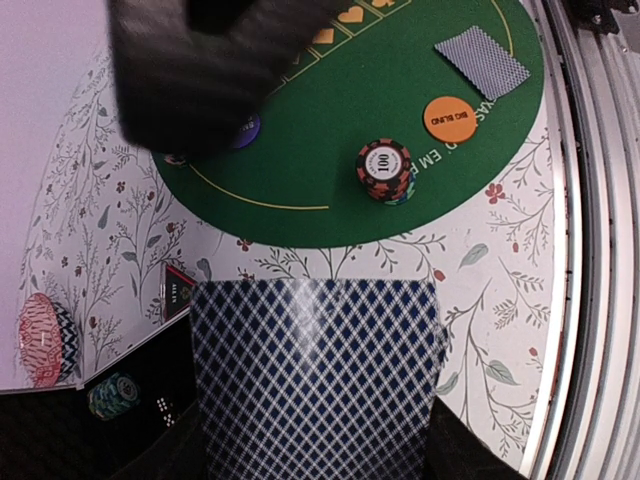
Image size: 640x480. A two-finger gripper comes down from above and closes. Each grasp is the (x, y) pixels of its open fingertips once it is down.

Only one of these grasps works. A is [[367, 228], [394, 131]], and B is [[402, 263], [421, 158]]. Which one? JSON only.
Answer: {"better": "A", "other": "slips"}

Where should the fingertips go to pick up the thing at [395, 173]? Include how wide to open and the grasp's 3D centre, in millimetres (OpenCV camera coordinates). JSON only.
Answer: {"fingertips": [[348, 186], [424, 172]], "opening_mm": 63, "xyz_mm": [56, -45, 269]}

